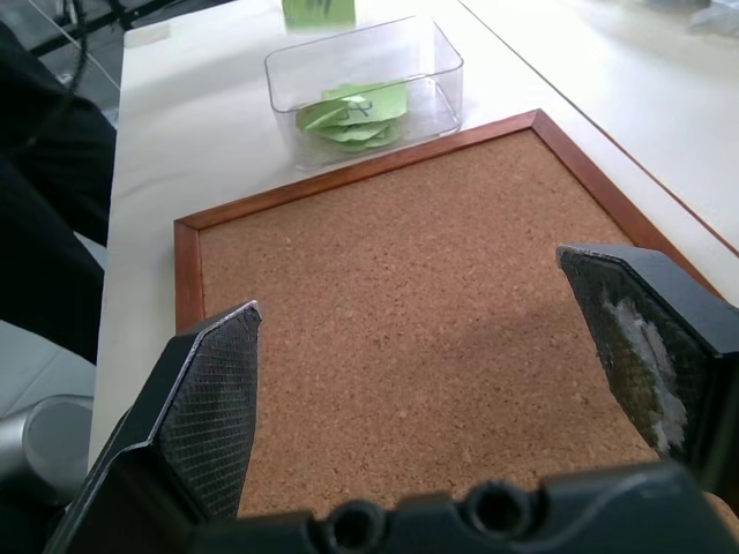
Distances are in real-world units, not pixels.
| spatial distance pixel <452, 79> to pixel <137, 202> | 26.6 cm |
| Euclidean pixel <493, 339>–pixel <278, 162> | 23.3 cm |
| dist pixel <293, 120> to pixel <643, 210> | 24.9 cm |
| farther object (pixel <432, 208> | pixel <278, 162>) | pixel <278, 162> |
| range to pixel <452, 79> | 33.3 cm |
| farther from viewpoint pixel <643, 210> vs pixel <137, 202> | pixel <137, 202> |
| pixel <293, 120> depth value | 34.0 cm |
